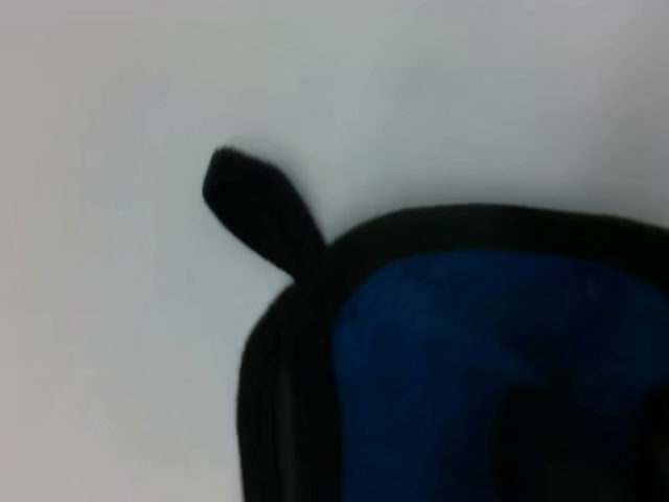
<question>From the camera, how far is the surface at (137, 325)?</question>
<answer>4.8 inches</answer>
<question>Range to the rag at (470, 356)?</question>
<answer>4.6 inches</answer>
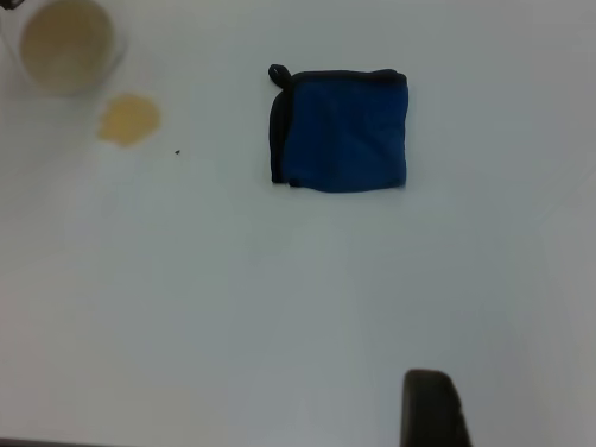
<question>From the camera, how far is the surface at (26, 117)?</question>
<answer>24.1 inches</answer>
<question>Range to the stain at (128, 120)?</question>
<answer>23.9 inches</answer>
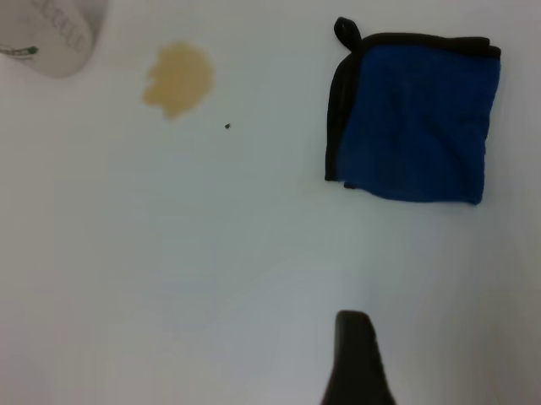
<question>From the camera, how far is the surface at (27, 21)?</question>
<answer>13.3 inches</answer>
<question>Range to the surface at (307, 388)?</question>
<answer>13.6 inches</answer>
